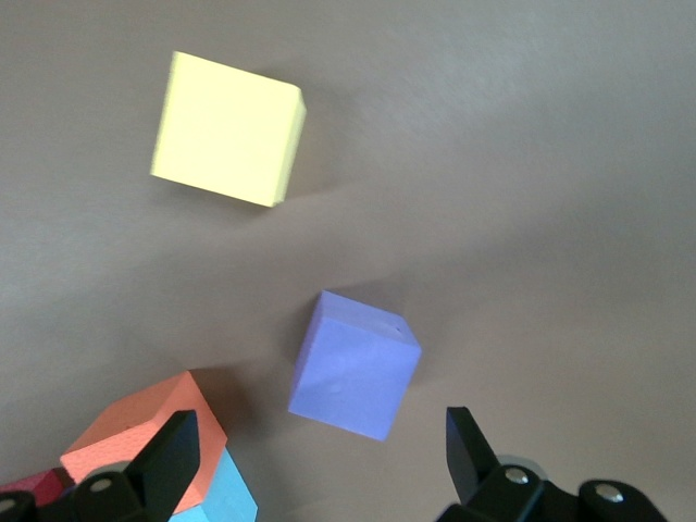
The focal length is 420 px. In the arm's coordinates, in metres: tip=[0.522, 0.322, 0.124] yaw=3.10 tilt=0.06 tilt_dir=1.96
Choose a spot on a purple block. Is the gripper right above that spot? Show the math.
Purple block: at (361, 350)
Where the gripper would land: (326, 349)
Offset right in the image ~ 0.020 m
Offset up in the image ~ -0.002 m
Image right, in the arm's axes = (cos(yaw), sin(yaw)) = (cos(3.10), sin(3.10)) = (-0.999, 0.042)
Image up, in the arm's axes = (-sin(yaw), cos(yaw)) = (-0.042, -0.999)
Move = offset right * image right + offset up * image up = 0.020 * (-0.999, 0.042) + (-0.002) * (-0.042, -0.999) = (-0.020, 0.003) m
Goal = tip + move = (0.522, 0.322) + (-0.020, 0.003) = (0.502, 0.325) m
Length of the move = sqrt((-0.020)**2 + 0.003**2) = 0.02022 m
Lined up (within 0.02 m)? 0.02022 >= 0.02, so no
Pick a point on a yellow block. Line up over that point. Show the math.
Yellow block: at (231, 127)
Where the gripper would land: (326, 349)
Offset right in the image ~ -0.044 m
Offset up in the image ~ 0.117 m
Image right, in the arm's axes = (cos(yaw), sin(yaw)) = (cos(3.10), sin(3.10)) = (-0.999, 0.042)
Image up, in the arm's axes = (-sin(yaw), cos(yaw)) = (-0.042, -0.999)
Move = offset right * image right + offset up * image up = -0.044 * (-0.999, 0.042) + 0.117 * (-0.042, -0.999) = (0.039, -0.119) m
Goal = tip + move = (0.522, 0.322) + (0.039, -0.119) = (0.561, 0.203) m
Length of the move = sqrt(0.039**2 + (-0.119)**2) = 0.125 m
Already lined up (within 0.02 m)? 0.125 >= 0.02, so no
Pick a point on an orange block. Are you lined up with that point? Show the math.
Orange block: at (132, 421)
Where the gripper would land: (326, 349)
Offset right in the image ~ -0.112 m
Offset up in the image ~ -0.043 m
Image right, in the arm's axes = (cos(yaw), sin(yaw)) = (cos(3.10), sin(3.10)) = (-0.999, 0.042)
Image up, in the arm's axes = (-sin(yaw), cos(yaw)) = (-0.042, -0.999)
Move = offset right * image right + offset up * image up = -0.112 * (-0.999, 0.042) + (-0.043) * (-0.042, -0.999) = (0.114, 0.038) m
Goal = tip + move = (0.522, 0.322) + (0.114, 0.038) = (0.636, 0.360) m
Length of the move = sqrt(0.114**2 + 0.038**2) = 0.120 m
Lined up (within 0.02 m)? 0.120 >= 0.02, so no
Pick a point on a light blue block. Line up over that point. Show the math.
Light blue block: at (228, 502)
Where the gripper would land: (326, 349)
Offset right in the image ~ -0.068 m
Offset up in the image ~ -0.118 m
Image right, in the arm's axes = (cos(yaw), sin(yaw)) = (cos(3.10), sin(3.10)) = (-0.999, 0.042)
Image up, in the arm's axes = (-sin(yaw), cos(yaw)) = (-0.042, -0.999)
Move = offset right * image right + offset up * image up = -0.068 * (-0.999, 0.042) + (-0.118) * (-0.042, -0.999) = (0.073, 0.115) m
Goal = tip + move = (0.522, 0.322) + (0.073, 0.115) = (0.595, 0.437) m
Length of the move = sqrt(0.073**2 + 0.115**2) = 0.136 m
Already lined up (within 0.02 m)? 0.136 >= 0.02, so no
